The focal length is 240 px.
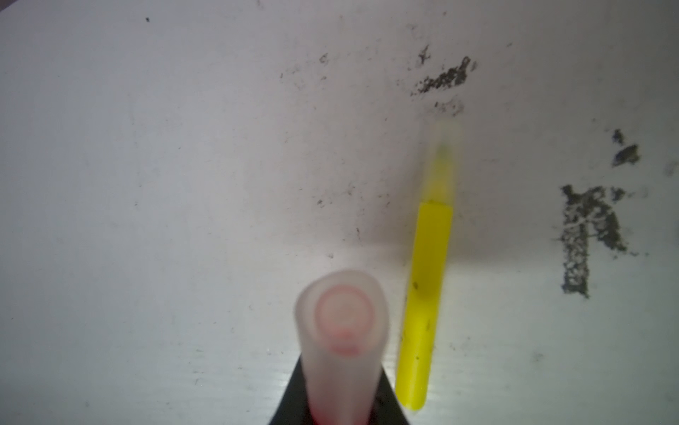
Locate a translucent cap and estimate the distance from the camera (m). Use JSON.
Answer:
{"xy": [343, 331], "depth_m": 0.112}

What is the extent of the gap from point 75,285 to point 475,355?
293 mm

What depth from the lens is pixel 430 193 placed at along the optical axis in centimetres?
12.1

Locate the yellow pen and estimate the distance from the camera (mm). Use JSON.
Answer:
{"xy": [430, 294], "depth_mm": 112}

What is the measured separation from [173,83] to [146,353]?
182mm

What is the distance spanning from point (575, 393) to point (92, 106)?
13.21 inches

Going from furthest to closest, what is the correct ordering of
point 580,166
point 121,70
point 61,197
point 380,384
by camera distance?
1. point 61,197
2. point 121,70
3. point 580,166
4. point 380,384

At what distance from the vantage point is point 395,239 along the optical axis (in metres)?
0.13

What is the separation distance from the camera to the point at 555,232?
0.11 metres

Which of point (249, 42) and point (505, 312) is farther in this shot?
point (249, 42)

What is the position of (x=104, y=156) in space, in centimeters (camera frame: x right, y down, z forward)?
(-17.3, -3.7, 17.7)

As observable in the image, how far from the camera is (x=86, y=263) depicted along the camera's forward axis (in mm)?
189

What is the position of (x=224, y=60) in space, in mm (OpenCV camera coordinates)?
(-70, -85, 146)

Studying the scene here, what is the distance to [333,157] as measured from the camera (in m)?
0.13

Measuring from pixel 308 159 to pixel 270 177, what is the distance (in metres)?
0.03

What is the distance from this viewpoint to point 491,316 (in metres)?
0.12

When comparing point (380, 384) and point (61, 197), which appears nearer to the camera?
point (380, 384)

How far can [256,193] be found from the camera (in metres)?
0.15

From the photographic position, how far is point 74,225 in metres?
0.19
